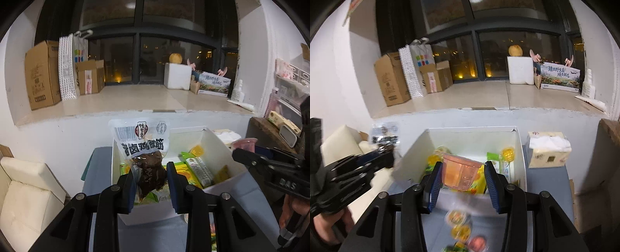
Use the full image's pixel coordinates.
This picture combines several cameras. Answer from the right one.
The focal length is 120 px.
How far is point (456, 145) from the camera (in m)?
0.391
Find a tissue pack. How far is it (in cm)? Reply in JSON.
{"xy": [547, 153], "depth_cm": 25.9}
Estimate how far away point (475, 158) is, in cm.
39.0
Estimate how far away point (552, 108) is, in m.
0.334
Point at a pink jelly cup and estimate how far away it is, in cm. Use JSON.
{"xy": [459, 173], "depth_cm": 9.7}
